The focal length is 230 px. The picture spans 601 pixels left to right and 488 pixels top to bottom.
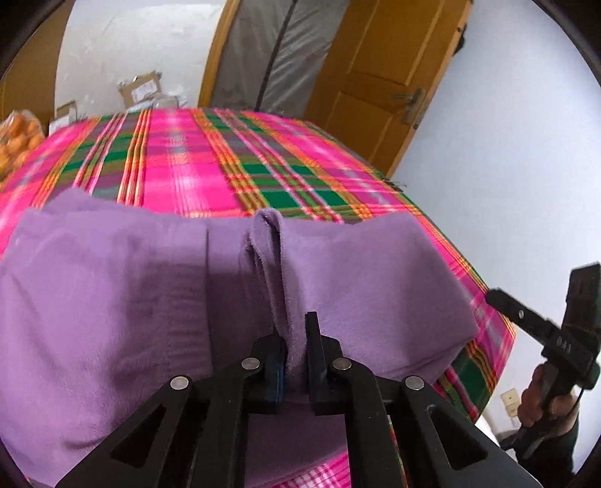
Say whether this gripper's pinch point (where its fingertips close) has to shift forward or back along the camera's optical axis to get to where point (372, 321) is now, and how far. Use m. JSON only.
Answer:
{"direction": "forward", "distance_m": 0.028}

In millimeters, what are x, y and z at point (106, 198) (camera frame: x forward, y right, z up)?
(173, -200, 63)

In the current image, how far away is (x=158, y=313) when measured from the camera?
0.100 meters

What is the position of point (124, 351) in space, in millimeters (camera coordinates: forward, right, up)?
(78, -81, -43)

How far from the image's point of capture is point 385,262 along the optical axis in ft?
0.641

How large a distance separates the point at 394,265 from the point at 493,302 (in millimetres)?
122

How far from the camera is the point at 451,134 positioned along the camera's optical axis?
829mm

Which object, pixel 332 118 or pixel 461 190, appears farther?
pixel 332 118

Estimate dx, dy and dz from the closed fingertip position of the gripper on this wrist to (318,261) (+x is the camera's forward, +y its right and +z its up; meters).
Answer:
(0.050, 0.015, 0.033)

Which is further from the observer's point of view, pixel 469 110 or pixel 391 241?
pixel 469 110

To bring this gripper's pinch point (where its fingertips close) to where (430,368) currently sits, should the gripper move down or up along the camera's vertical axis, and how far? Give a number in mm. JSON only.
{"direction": "down", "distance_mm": 54}

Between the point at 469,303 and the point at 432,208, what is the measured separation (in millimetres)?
965

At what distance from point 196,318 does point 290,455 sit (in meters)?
0.086

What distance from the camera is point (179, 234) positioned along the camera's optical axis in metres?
0.141

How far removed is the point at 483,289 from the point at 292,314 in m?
0.339

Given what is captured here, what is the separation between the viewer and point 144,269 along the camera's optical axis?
11.2cm

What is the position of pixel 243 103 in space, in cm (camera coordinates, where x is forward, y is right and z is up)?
(134.5, -39.9, 110.6)

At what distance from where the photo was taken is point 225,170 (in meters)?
0.269

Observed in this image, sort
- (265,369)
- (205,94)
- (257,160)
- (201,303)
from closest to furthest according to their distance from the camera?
(265,369) → (201,303) → (257,160) → (205,94)

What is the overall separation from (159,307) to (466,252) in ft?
3.819

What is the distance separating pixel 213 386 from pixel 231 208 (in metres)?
0.180

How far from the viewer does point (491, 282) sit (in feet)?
2.556

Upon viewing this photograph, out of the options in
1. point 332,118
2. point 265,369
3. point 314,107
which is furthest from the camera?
point 314,107

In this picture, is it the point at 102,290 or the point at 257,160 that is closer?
the point at 102,290

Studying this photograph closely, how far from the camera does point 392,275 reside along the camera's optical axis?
0.189 m

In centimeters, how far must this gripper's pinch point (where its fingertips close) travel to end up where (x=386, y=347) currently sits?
7.0

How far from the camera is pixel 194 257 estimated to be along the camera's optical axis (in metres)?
0.133
